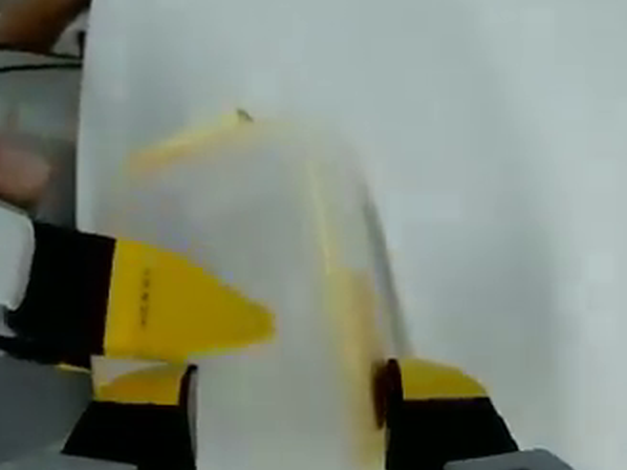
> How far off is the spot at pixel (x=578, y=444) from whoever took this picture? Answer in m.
about 0.141 m
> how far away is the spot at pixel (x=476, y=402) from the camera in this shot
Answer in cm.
about 8.6 cm
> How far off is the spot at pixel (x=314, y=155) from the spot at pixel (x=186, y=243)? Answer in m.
about 0.091 m
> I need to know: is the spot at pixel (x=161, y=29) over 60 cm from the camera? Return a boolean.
false
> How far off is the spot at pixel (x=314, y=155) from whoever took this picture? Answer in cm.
about 20.3 cm
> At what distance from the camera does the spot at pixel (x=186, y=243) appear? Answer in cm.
about 22.7 cm
